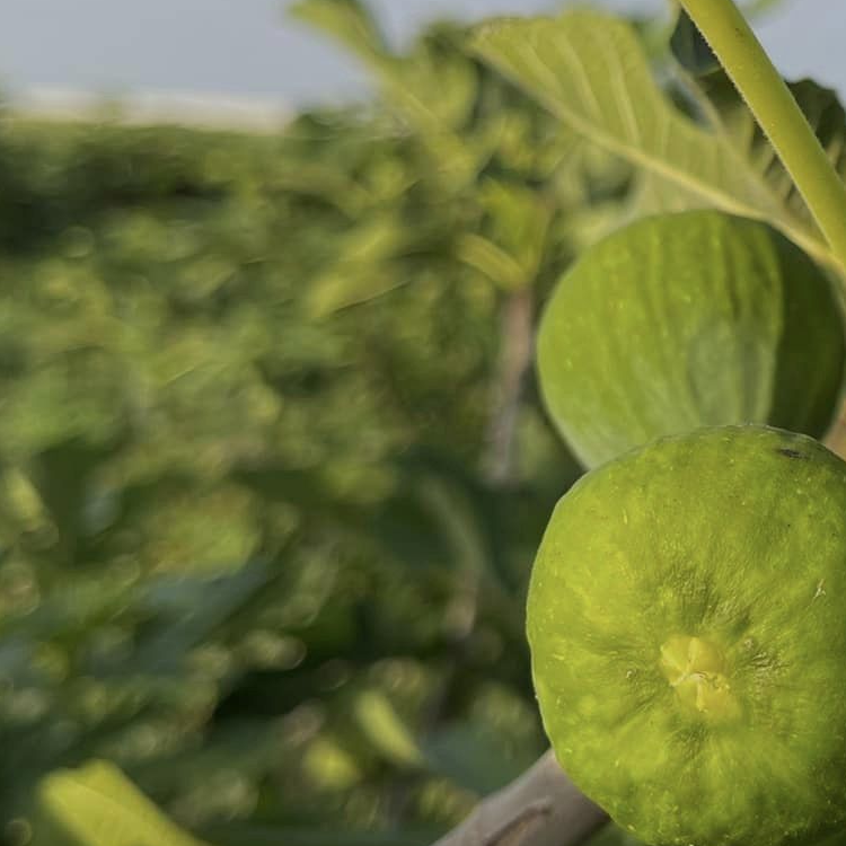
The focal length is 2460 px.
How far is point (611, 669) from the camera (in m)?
0.275
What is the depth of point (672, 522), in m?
0.272
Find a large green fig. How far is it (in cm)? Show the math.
Location: (736, 641)
Endpoints: (629, 456), (842, 826)
Size in the image = sqrt((842 - 629)**2 + (826 - 456)**2) = 427 px
Actual size ~ 4.7 cm
Depth = focal length * actual size / size in the image = 2460 * 4.7 / 427 = 27.1 cm
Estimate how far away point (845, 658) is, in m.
0.268
